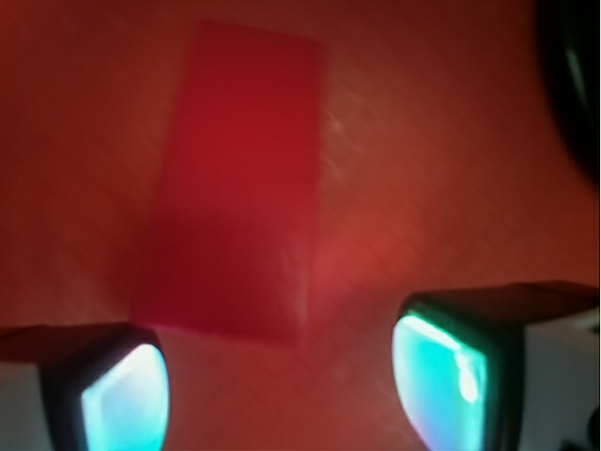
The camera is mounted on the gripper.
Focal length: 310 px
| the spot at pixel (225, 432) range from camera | 88 mm. |
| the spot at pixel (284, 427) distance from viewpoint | 89 mm. |
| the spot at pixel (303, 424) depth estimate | 90 mm. |
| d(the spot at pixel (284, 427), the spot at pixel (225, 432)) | 17 mm. |
